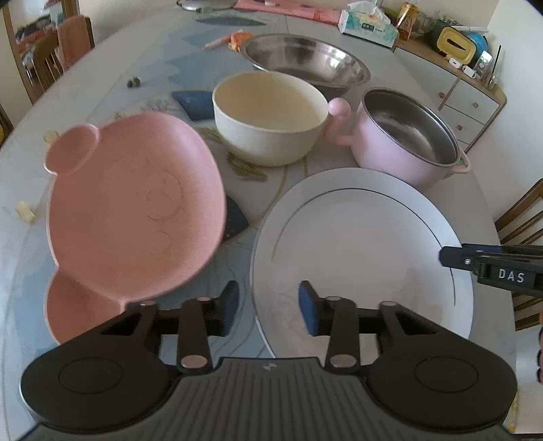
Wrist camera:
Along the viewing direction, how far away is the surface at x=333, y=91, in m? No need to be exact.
~0.27 m
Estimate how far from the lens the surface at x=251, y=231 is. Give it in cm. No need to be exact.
~22 cm
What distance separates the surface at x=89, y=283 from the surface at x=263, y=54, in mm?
~372 mm
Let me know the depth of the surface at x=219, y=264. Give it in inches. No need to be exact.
~8 in
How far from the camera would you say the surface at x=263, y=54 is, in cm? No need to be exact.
~32 cm
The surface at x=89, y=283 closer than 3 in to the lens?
no
